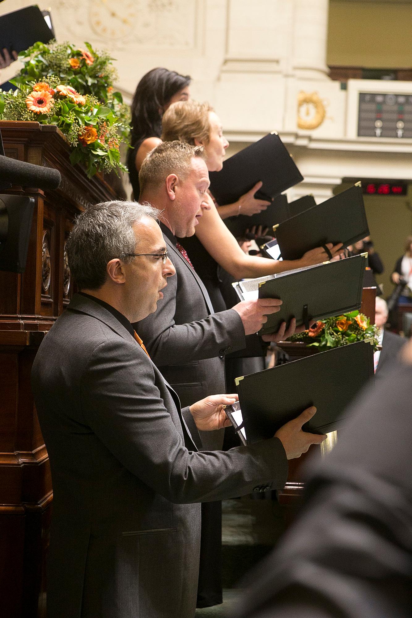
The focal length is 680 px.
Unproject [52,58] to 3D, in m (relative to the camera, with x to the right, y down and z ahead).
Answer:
(-0.64, -1.05, 2.82)

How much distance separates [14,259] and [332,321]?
1.66 meters

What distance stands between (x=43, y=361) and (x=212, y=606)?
1.60 metres

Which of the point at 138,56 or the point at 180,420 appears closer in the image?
the point at 180,420

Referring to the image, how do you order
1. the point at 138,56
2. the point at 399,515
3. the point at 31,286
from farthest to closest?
the point at 138,56, the point at 31,286, the point at 399,515

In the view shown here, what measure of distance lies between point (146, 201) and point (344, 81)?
31.9 feet

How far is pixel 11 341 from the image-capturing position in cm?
197

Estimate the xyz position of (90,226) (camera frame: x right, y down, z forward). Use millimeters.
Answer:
(-285, -204, 1673)

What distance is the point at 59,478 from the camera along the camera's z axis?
1557 mm

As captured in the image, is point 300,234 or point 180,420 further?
point 300,234

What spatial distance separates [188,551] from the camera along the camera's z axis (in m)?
1.59

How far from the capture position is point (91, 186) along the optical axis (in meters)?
2.74

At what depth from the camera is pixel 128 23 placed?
9789 mm

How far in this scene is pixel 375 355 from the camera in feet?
11.5

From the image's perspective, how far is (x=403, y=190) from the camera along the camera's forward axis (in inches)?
519

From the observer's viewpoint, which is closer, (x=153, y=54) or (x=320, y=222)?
(x=320, y=222)

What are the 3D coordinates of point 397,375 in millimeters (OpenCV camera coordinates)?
(118, 41, 418)

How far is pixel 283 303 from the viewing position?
2098mm

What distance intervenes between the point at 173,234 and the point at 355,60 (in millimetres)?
13911

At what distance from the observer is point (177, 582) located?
1.56 meters

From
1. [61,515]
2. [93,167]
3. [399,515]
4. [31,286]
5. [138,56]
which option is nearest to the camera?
[399,515]

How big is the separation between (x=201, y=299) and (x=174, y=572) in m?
1.01

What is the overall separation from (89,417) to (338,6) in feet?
49.7
